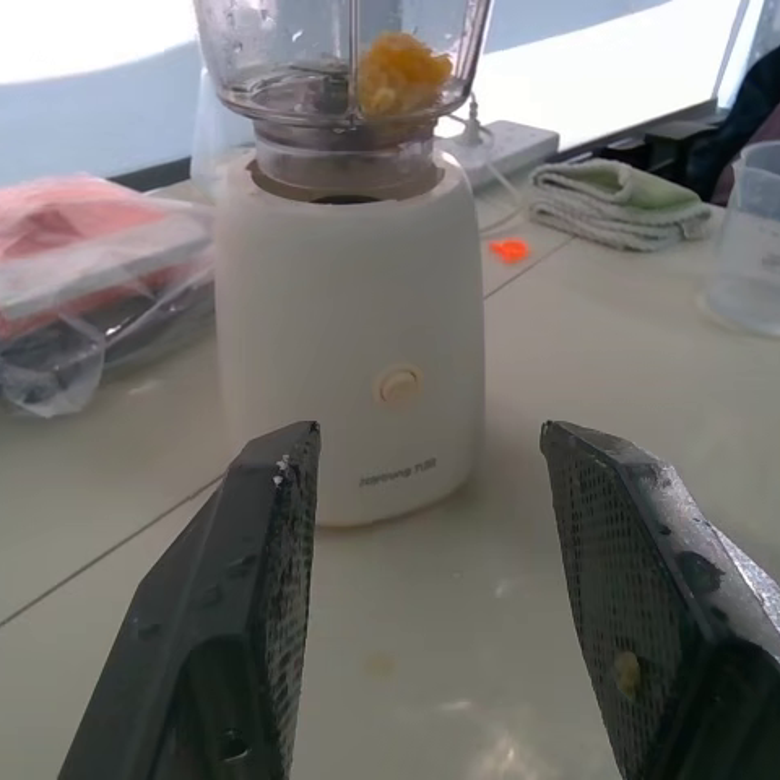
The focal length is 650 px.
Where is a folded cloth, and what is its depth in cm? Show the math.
Location: (616, 203)
Edge pixels: (532, 178), (704, 232)
Span in pixels = sqrt((704 - 532)**2 + (232 - 178)**2) = 180 px
Physical span ~ 16.4 cm
Distance from the camera = focal length * physical span / span in pixels = 650 * 16.4 / 180 = 59.2 cm
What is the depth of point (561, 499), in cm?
9.6
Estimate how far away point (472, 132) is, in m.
0.70
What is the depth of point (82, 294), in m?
0.38
